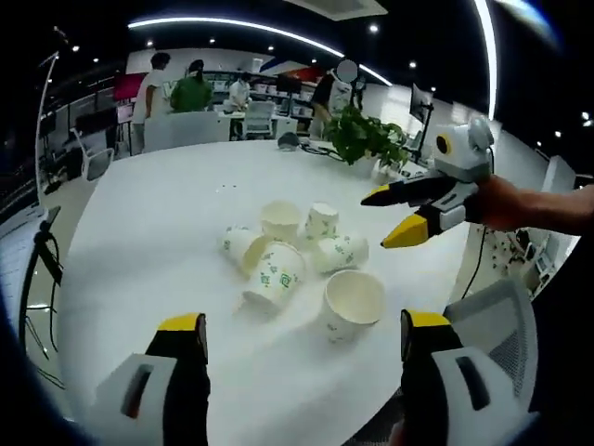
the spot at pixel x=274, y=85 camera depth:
14 ft
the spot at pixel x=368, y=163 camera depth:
3 ft
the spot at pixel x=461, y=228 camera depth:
2 ft
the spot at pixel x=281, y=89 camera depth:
11 ft
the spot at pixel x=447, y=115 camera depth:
11 ft
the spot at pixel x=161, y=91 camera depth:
9 ft
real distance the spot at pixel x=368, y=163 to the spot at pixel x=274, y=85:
16 ft
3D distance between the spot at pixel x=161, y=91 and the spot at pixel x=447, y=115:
23 ft
